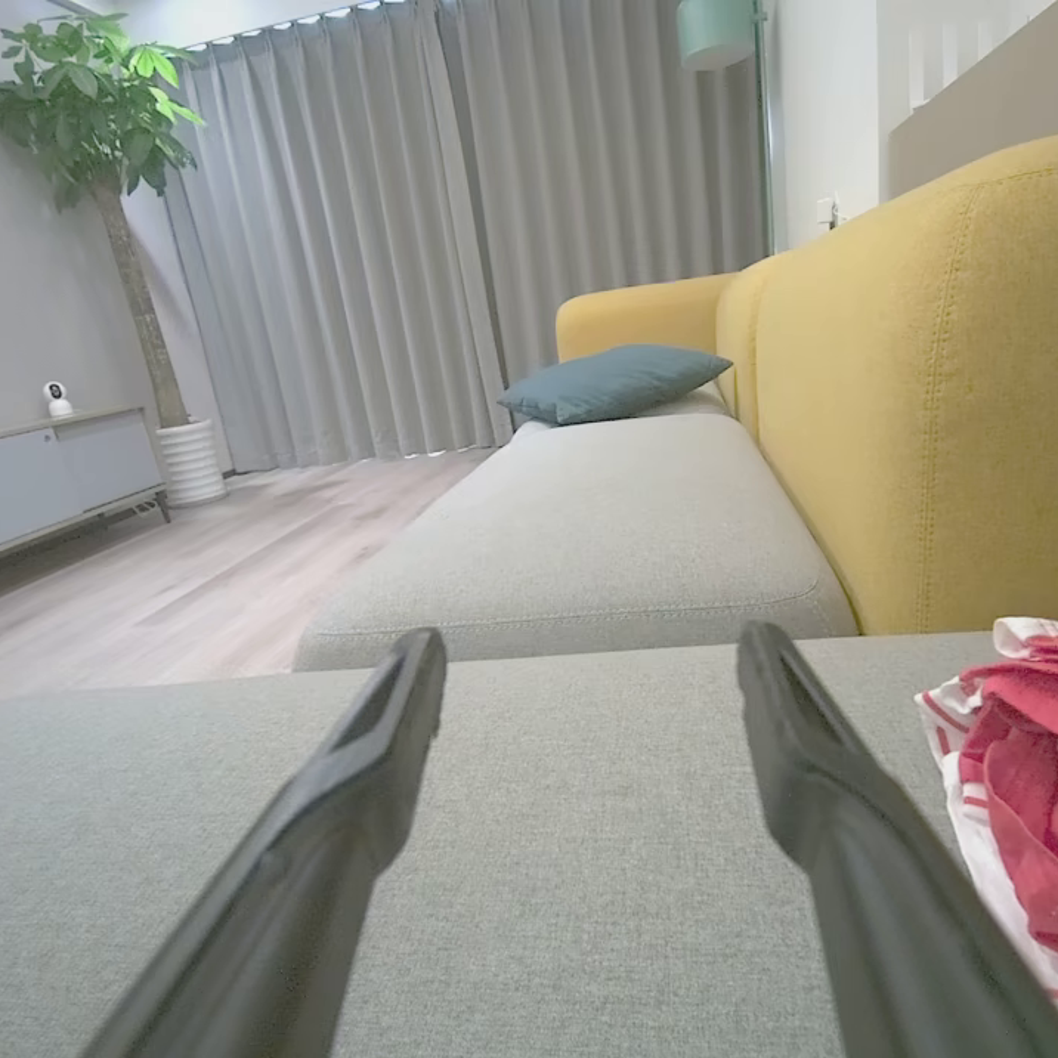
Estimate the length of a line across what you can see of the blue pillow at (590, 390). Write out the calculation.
Real size ≈ 51.3 cm
Opposite edges: (515, 412), (713, 355)
Size in the image = √((713 - 515)² + (412 - 355)²) = 206 px
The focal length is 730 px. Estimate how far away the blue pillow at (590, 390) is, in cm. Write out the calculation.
Distance from the camera = focal length · real size / size in the image = 730 · 51.3 / 206 = 181.8 cm
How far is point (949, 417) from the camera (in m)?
0.529
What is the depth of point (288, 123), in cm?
350.2
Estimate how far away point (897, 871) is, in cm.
6.9
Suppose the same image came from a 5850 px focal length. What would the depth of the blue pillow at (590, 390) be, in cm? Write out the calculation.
Distance from the camera = focal length · real size / size in the image = 5850 · 51.3 / 206 = 1456.8 cm
